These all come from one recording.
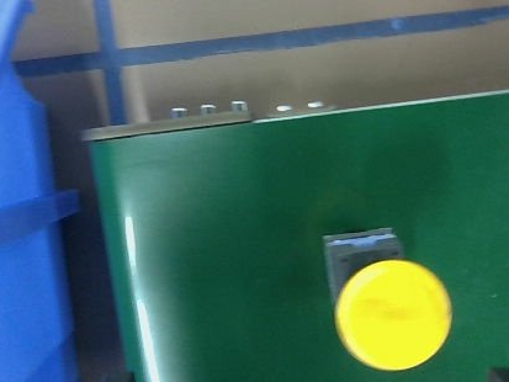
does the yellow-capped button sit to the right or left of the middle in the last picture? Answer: right
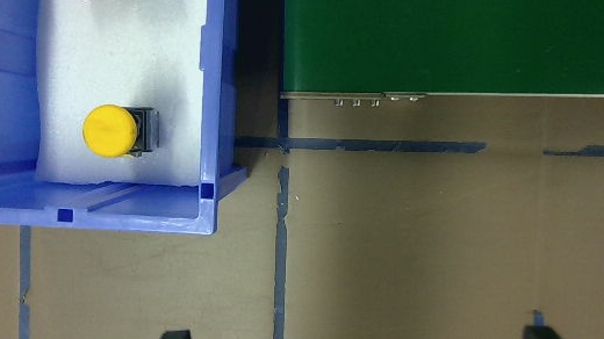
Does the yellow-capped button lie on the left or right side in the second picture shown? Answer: left
